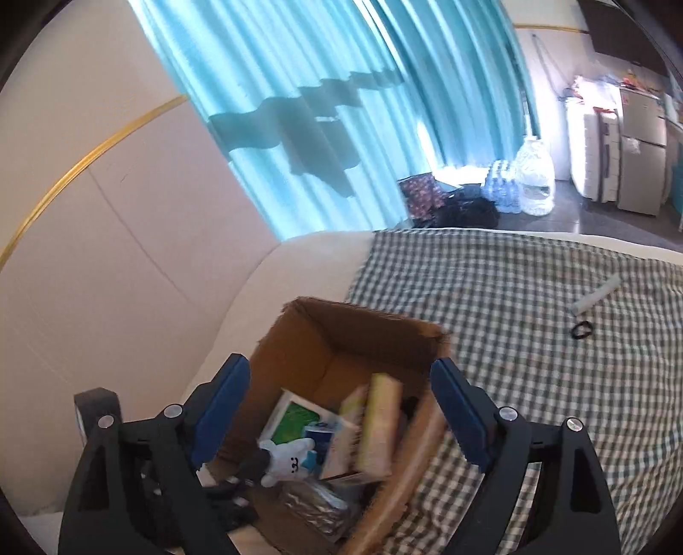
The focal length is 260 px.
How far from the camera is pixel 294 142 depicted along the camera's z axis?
85.4cm

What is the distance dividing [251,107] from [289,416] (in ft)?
2.904

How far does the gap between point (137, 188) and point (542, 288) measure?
846mm

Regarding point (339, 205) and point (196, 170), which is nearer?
point (196, 170)

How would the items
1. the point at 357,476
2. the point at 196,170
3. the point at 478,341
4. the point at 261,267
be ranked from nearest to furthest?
the point at 357,476 → the point at 478,341 → the point at 196,170 → the point at 261,267

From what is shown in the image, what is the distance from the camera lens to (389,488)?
6.45 inches

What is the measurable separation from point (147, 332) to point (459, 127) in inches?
86.61

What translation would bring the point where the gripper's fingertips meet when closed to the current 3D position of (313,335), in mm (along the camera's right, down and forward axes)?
(-44, 40, 274)

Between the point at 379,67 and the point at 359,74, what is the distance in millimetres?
283

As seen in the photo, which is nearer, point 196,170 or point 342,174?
point 196,170

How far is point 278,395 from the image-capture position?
35.8 centimetres

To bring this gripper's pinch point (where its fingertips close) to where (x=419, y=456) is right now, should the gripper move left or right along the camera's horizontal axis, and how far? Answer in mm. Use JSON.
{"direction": "right", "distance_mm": 72}

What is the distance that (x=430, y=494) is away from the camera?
0.229 metres

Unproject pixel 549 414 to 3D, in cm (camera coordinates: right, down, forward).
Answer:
(26.5, 16.4, 22.8)

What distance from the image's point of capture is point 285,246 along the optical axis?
77.4cm

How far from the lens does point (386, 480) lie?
16.6 cm

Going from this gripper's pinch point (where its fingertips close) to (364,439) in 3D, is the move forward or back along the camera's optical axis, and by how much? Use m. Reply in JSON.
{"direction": "forward", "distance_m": 0.059}

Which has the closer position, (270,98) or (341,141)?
(270,98)

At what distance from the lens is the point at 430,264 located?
1.583ft

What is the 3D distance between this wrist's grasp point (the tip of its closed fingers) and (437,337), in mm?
141

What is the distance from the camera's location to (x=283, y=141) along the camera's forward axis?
32.19 inches

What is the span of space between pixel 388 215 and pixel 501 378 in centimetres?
120.2

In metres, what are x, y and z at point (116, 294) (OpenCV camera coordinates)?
(-0.519, 0.019, 0.442)

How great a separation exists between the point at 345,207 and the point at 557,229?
3.912 ft

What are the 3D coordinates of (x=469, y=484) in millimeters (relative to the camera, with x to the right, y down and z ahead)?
(153, 238, 221)

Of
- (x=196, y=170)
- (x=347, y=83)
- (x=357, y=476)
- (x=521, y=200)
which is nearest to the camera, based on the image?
(x=357, y=476)

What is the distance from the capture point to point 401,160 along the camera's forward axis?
160.9 cm
